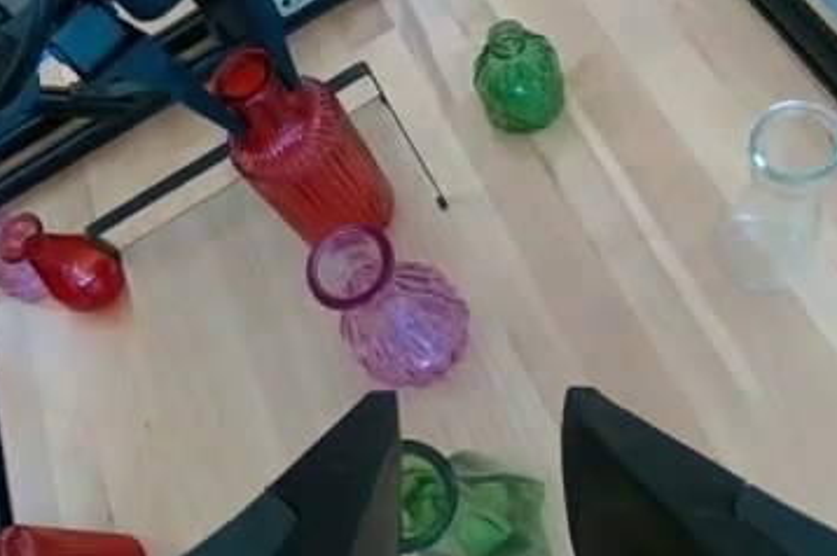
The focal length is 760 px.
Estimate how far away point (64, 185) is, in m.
0.746
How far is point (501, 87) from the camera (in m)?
0.563
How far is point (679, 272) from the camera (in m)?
0.520
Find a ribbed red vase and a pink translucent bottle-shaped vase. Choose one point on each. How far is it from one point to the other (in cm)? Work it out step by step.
Ribbed red vase: at (24, 554), depth ≈ 47.6 cm
Pink translucent bottle-shaped vase: at (398, 302), depth ≈ 33.1 cm
Difference in the image plane ≈ 28.5 cm
Depth difference = 47.6 - 33.1 = 14.5 cm
Straight-line distance = √(difference in the image plane² + depth difference²) = √(28.5² + 14.5²) = 32.0 cm
